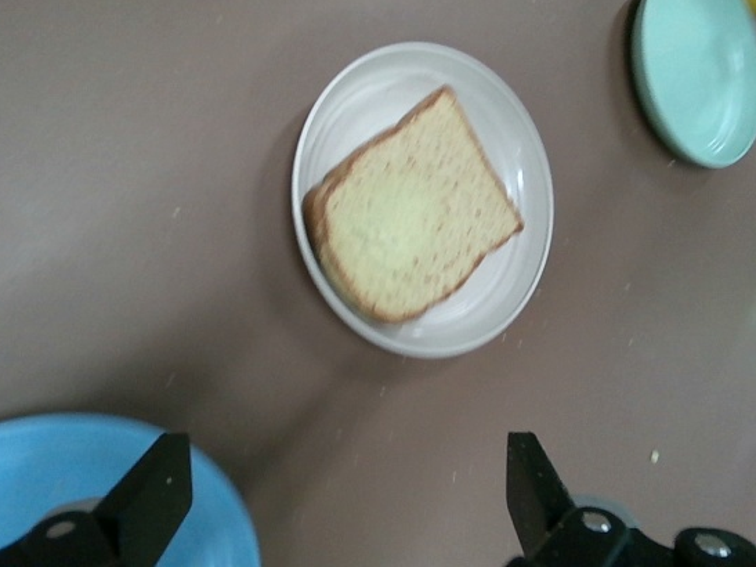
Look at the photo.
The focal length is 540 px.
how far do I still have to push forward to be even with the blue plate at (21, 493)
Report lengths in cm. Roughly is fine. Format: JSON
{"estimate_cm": 7}
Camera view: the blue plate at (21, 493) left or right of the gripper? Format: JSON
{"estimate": "left"}
